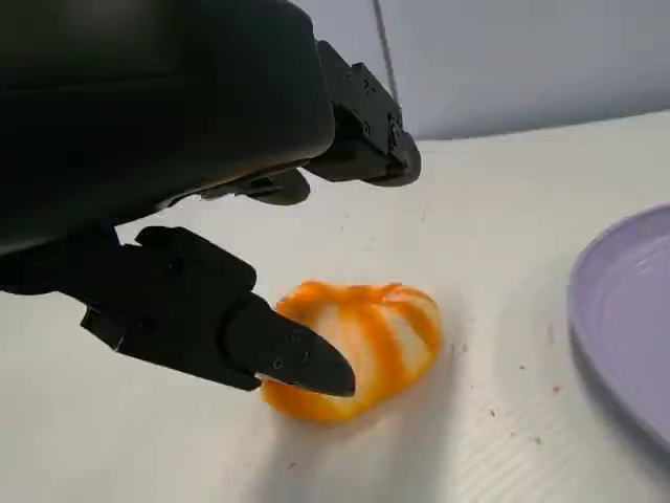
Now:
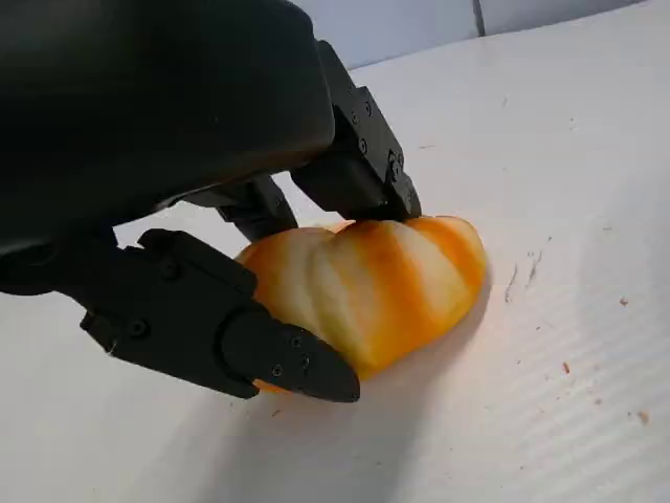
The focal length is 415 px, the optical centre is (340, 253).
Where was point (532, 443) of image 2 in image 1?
[477, 466]
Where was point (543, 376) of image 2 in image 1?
[479, 421]
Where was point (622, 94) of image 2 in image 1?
[509, 210]
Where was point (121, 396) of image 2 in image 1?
[136, 470]
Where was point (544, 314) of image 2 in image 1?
[475, 378]
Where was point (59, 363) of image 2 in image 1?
[50, 446]
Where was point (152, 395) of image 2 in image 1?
[169, 465]
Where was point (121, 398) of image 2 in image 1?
[137, 471]
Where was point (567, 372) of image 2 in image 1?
[493, 417]
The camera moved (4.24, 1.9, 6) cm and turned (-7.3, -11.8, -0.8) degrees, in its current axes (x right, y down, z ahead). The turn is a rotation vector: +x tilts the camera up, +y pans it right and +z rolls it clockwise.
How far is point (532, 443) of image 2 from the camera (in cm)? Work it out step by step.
Same point in image 1: (477, 466)
Lens distortion: small
Without the rotation = (477, 466) rotated by (7.3, 11.8, 0.8) degrees = (566, 421)
Disparity in x = 566 - 532 = 34 px
Pixels from centre = 566 - 340 = 226 px
Depth = (focal length * move right - pixels from centre * move ahead) / disparity = (415 * 4.24 - 226 * 6) / 34 = (1759.6 - 1356) / 34 = 403.6 / 34 = 11.9 cm
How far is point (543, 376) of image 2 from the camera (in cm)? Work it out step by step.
Same point in image 1: (479, 421)
Lens distortion: small
Without the rotation = (479, 421) rotated by (7.3, 11.8, 0.8) degrees = (571, 377)
Disparity in x = 571 - 543 = 28 px
Pixels from centre = 571 - 340 = 231 px
Depth = (focal length * move right - pixels from centre * move ahead) / disparity = (415 * 4.24 - 231 * 6) / 28 = (1759.6 - 1386) / 28 = 373.6 / 28 = 13.3 cm
